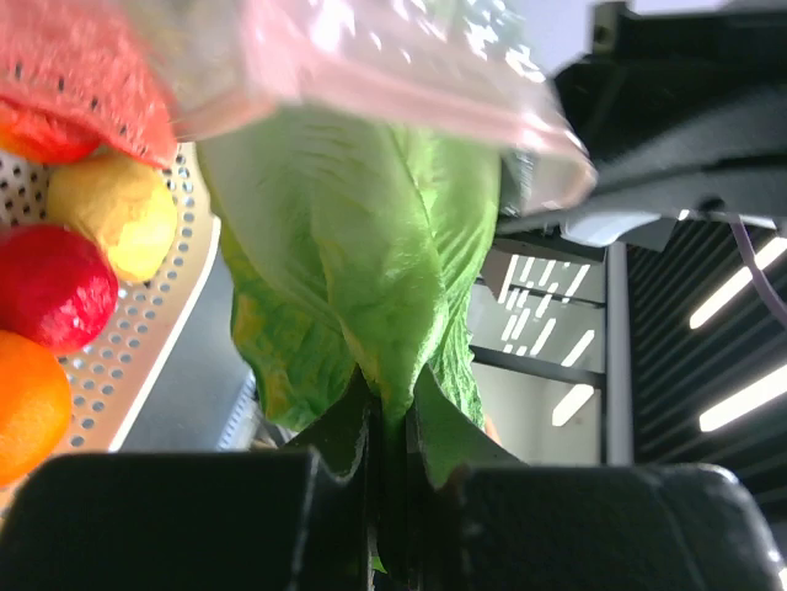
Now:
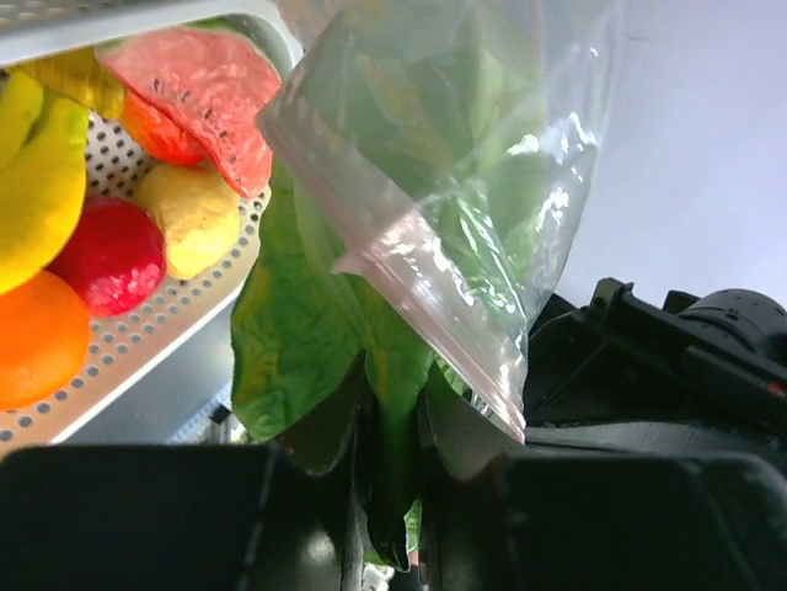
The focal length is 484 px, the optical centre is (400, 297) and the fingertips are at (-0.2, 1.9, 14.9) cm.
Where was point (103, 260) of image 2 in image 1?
[39, 293]
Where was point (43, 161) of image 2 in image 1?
out of view
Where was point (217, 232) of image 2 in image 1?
[152, 217]
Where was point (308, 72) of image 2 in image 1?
out of view
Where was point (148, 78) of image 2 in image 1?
out of view
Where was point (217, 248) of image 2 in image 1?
[162, 234]
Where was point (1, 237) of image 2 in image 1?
out of view
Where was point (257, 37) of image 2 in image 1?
out of view
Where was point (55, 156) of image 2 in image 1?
out of view
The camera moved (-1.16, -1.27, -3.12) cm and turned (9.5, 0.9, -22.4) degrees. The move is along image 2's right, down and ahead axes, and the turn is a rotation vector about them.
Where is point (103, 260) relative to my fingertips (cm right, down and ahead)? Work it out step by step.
In image 1: (39, 293)
Lens distortion: small
Corrected for the turn = (39, 293) rotated by (-9.5, -0.9, 22.4) degrees = (45, 232)
Disparity in x = 45 - 103 = -58 px
Pixels from centre = 45 - 400 = -355 px
Depth = (focal length * move right - pixels from centre * move ahead) / disparity = (484 * (-1.16) - (-355) * (-3.12)) / (-58) = (-561.44 - 1107.6) / (-58) = -1669.04 / (-58) = 28.8 cm
Right of the camera: about -17.9 cm
Down from the camera: about -2.2 cm
From the fingertips = (right, down, depth) - fingertips = (-17.9, -2.2, 28.8) - (-0.2, 1.9, 14.9) = (-17.7, -4.1, 13.9) cm
Would the fingertips close on that exact spot? no
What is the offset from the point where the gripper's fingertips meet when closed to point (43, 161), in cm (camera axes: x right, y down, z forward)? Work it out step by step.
In image 1: out of view, so can't triangulate
Depth by eye: about 23.6 cm
Right of the camera: about -17.7 cm
Down from the camera: about -6.7 cm
From the fingertips = (right, down, depth) - fingertips = (-17.7, -6.7, 23.6) - (-0.2, 1.9, 14.9) = (-17.5, -8.6, 8.7) cm
Would the fingertips close on that exact spot? no
